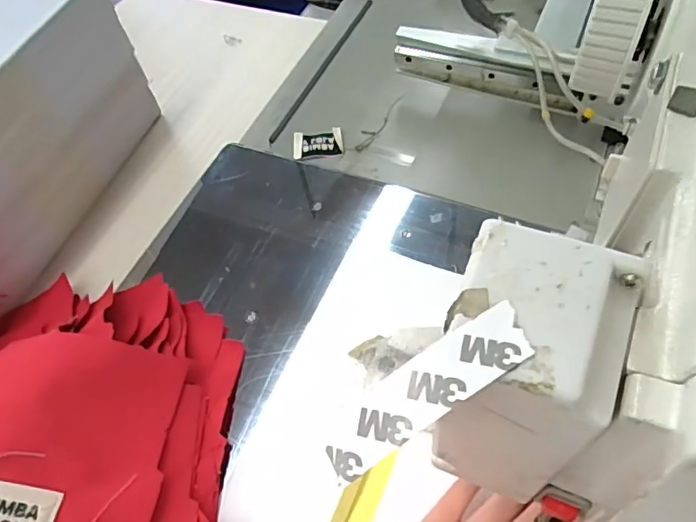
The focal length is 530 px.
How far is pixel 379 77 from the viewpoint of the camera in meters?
0.570

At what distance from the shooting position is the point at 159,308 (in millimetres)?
418

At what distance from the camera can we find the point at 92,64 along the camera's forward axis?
1.591ft

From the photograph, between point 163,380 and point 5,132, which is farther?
point 5,132

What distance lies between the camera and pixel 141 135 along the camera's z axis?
1.880ft

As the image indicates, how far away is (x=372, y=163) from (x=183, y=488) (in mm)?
318

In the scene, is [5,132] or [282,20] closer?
[5,132]

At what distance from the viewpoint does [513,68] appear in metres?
0.468

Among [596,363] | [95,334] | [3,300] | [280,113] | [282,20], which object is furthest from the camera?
[282,20]

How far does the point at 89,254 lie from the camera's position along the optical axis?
50.0 centimetres

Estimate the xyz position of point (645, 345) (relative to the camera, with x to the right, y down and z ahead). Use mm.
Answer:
(77, 22, 137)

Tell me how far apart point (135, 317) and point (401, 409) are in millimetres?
332

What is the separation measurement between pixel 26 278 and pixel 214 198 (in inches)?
7.22

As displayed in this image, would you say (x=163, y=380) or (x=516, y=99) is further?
(x=516, y=99)

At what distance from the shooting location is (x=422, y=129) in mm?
518

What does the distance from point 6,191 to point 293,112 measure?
0.279 metres

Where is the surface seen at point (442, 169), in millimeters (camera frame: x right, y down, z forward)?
(88, -86, 492)

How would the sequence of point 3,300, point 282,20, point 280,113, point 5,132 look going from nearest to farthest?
1. point 5,132
2. point 3,300
3. point 280,113
4. point 282,20

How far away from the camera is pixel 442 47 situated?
0.486 metres

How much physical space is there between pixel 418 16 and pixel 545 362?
58.0 centimetres

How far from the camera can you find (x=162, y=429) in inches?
13.78

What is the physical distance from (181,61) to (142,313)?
1.208ft

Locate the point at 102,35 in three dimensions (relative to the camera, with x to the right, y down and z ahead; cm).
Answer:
(-22.8, -21.0, 48.9)
